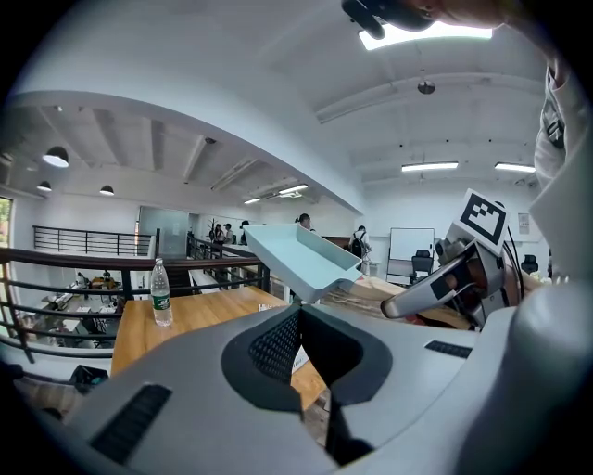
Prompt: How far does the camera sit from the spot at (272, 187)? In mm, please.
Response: I'd say 5200 millimeters.

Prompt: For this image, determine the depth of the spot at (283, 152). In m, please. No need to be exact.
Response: Maybe 1.52 meters.

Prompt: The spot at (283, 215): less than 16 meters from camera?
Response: yep

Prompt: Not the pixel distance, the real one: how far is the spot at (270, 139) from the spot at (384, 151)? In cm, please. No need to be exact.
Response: 289 centimeters

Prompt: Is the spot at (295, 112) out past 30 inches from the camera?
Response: yep

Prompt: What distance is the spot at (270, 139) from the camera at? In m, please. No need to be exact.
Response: Its depth is about 1.36 meters.

